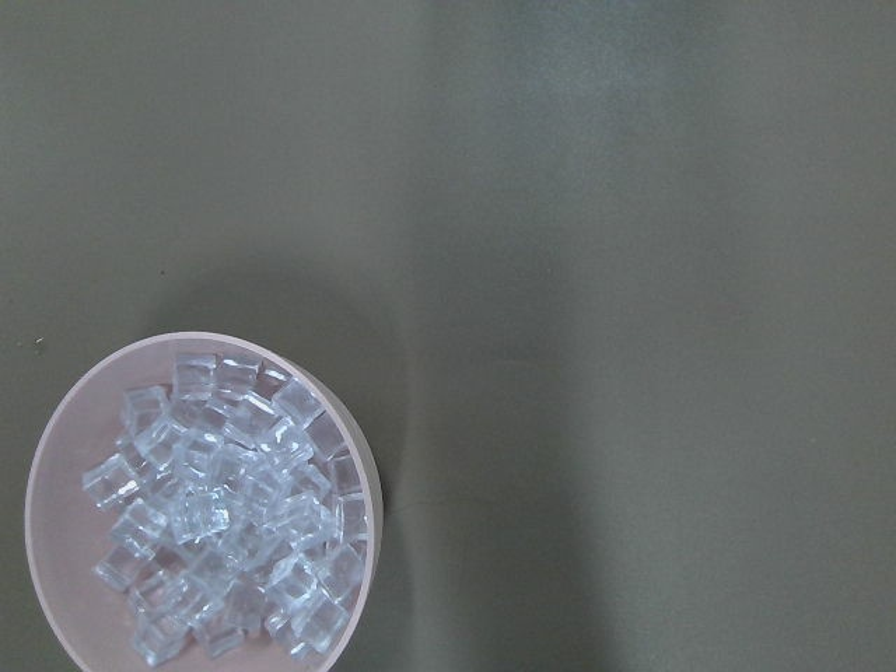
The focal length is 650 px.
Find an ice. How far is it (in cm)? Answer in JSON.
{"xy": [109, 483], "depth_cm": 38.1}
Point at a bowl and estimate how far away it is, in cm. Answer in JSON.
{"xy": [66, 528], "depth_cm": 36.8}
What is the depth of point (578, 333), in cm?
38.7
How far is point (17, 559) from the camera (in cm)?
46.5
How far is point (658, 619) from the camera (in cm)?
37.2
